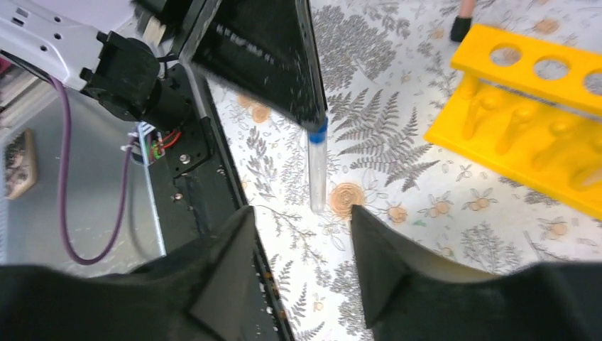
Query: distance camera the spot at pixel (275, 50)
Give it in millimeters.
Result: 150
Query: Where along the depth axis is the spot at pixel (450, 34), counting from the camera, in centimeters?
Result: 35.3
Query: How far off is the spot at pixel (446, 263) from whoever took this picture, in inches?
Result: 3.1
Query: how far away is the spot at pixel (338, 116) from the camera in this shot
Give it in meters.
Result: 0.378
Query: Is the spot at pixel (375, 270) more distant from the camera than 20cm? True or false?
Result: false
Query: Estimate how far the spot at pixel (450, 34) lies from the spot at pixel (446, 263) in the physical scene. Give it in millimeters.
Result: 356
